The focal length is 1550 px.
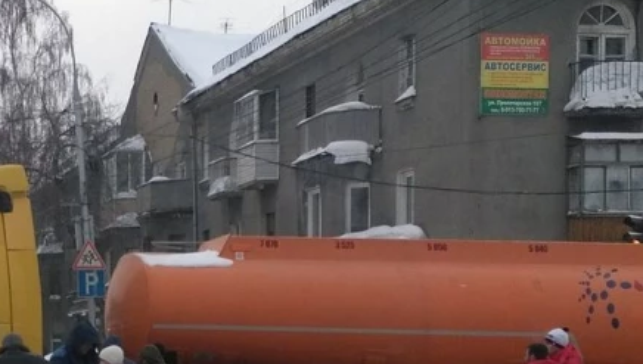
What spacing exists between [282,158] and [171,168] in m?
12.6

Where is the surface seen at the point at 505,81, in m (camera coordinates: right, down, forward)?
(3.88, -2.12, 32.90)

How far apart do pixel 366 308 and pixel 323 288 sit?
574 mm

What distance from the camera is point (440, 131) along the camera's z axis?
3437cm

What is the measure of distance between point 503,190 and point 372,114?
17.6 feet

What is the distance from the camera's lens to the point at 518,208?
33.3 metres

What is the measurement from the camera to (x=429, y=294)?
1906 cm

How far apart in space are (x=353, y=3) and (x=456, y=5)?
476 centimetres

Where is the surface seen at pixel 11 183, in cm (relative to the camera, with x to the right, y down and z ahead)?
(-377, 2, 1885)

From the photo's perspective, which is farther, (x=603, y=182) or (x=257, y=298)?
(x=603, y=182)

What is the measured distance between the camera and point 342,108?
37.9 metres

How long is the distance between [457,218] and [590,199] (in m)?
2.96

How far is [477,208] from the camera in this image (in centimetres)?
3362

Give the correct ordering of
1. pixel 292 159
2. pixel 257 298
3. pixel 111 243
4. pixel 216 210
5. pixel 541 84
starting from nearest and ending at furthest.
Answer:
pixel 257 298 < pixel 541 84 < pixel 292 159 < pixel 216 210 < pixel 111 243

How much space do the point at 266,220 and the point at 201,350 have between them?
28056mm

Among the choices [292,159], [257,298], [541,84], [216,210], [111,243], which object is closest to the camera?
[257,298]

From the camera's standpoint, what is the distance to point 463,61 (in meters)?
33.3

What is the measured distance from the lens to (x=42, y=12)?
5311cm

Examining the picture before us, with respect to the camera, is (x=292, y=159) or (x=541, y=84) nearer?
(x=541, y=84)

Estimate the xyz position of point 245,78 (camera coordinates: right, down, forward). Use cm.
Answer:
(-229, -311, 4688)

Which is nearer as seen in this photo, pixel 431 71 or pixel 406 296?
pixel 406 296

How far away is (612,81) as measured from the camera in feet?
108

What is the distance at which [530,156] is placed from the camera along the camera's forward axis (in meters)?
33.1
